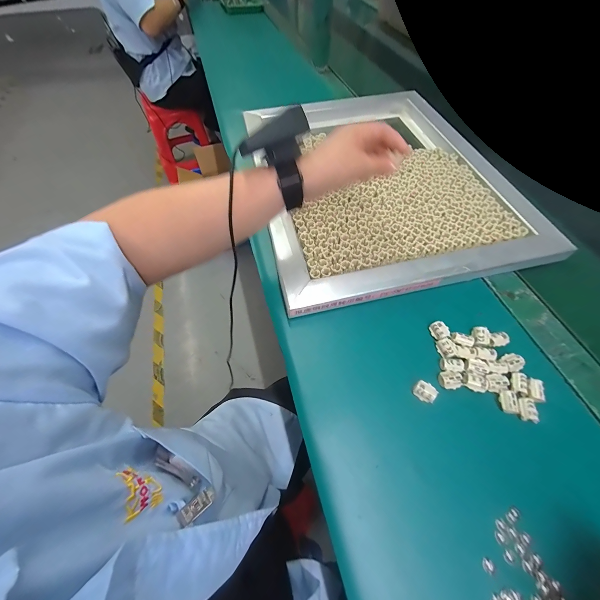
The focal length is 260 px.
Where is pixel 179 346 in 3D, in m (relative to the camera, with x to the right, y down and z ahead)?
(-0.562, 0.220, 1.198)

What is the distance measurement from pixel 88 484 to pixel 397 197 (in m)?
0.486

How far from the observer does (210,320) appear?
4.128 ft

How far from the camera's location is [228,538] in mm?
203

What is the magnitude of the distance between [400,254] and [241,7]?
4.290 ft

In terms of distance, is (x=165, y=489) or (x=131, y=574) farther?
(x=165, y=489)

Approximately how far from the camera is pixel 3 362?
0.475ft

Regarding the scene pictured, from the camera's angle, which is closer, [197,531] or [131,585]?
[131,585]

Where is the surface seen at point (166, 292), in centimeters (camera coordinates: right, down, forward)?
(-71.6, -4.3, 137.6)

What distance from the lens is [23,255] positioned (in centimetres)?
19.8

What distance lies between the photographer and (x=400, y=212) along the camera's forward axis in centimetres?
40.8

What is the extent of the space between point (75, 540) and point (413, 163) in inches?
23.72

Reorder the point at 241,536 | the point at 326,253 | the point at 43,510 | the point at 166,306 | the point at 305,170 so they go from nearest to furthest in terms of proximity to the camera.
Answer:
1. the point at 43,510
2. the point at 241,536
3. the point at 305,170
4. the point at 326,253
5. the point at 166,306

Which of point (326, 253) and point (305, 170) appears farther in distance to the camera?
point (326, 253)

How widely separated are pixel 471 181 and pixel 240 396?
1.919 feet

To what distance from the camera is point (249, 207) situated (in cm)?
27.9

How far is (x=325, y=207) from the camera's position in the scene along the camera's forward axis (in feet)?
1.363

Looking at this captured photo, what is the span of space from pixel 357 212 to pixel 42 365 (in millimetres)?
400

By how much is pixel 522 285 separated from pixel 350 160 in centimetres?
30.0

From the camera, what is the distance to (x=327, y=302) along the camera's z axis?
1.081 ft

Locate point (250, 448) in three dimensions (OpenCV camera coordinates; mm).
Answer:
(-83, 250, 431)

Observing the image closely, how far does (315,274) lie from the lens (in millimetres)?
354

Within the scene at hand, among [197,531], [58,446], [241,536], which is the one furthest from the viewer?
[241,536]
